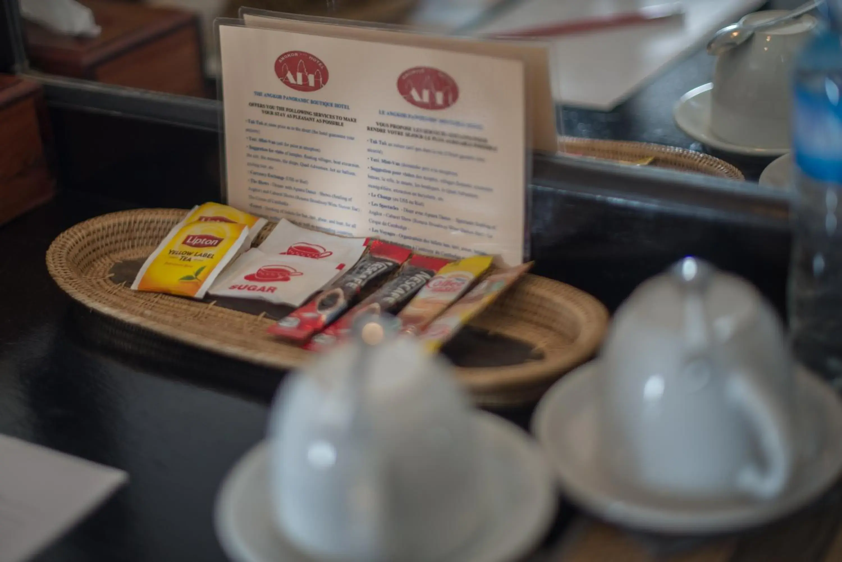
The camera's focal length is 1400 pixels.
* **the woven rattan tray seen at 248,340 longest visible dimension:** 31.3 cm.
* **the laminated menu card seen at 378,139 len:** 18.7 cm.
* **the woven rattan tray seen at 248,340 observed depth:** 78.2 cm.
